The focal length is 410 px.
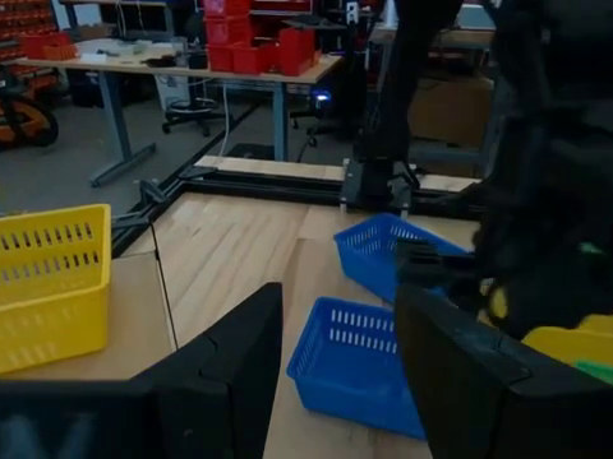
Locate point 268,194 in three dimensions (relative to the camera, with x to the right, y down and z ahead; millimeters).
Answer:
(-71, -66, 781)

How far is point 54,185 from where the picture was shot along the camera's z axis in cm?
275.9

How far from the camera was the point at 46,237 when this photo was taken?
318 mm

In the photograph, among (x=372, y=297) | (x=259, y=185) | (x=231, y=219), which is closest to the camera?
(x=372, y=297)

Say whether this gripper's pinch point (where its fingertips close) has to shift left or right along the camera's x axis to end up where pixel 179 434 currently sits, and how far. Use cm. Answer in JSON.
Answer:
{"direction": "left", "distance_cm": 2.2}

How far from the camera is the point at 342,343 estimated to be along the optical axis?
1.508ft

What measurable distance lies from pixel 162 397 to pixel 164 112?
15.003ft

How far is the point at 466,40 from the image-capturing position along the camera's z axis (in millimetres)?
2002

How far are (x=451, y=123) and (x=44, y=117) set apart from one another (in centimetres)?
322.1

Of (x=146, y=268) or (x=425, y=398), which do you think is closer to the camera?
(x=425, y=398)

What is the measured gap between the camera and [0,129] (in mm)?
3275

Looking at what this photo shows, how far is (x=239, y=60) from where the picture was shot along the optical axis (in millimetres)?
2123

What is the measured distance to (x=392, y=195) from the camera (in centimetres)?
74.4

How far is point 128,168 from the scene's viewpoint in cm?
302.0

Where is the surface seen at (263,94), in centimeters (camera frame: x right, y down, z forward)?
(-45.5, -142.7, 439.9)

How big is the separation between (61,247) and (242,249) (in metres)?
0.329

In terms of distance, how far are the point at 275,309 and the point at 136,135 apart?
155.21 inches

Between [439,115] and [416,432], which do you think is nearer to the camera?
[416,432]

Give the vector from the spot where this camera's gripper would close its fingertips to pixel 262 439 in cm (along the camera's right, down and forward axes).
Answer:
(-1.9, 2.1, -2.8)

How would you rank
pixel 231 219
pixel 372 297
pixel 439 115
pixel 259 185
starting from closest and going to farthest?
pixel 372 297 < pixel 231 219 < pixel 259 185 < pixel 439 115

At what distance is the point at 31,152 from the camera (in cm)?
326.5

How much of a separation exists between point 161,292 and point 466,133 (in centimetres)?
236.0

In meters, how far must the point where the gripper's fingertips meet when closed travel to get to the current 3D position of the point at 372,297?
0.445

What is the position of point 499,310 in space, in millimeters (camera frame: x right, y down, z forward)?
(132, 56, 281)

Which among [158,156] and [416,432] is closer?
[416,432]

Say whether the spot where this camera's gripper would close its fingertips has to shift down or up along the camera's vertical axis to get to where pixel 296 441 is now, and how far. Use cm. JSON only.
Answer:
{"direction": "down", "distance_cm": 17.2}

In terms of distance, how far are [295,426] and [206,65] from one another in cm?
226.3
